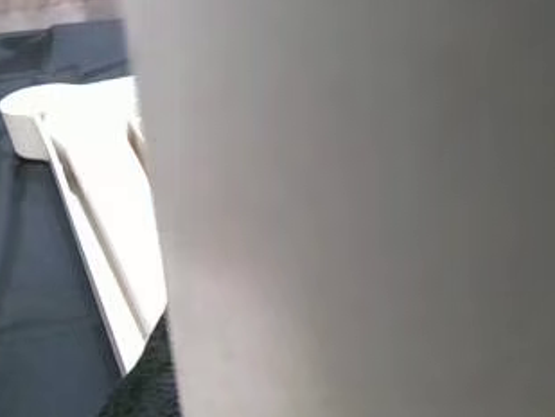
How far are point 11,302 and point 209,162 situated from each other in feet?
1.14

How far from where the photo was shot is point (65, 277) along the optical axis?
0.39 meters

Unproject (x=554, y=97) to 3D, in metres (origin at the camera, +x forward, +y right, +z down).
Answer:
(0.044, 0.017, -0.007)

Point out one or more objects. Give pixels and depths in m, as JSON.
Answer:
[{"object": "leg", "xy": [473, 214], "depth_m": 0.047}]

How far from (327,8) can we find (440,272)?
1.9 cm

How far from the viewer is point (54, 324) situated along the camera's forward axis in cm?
35.7

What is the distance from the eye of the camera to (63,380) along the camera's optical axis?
0.32 m

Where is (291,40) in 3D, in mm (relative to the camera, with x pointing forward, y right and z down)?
(48, 1, -11)

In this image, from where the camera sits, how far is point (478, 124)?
4.5 cm

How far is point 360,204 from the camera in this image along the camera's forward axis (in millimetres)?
50

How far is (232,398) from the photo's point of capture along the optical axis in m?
0.06

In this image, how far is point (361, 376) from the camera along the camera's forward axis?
0.06 meters

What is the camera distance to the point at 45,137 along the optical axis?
469 mm
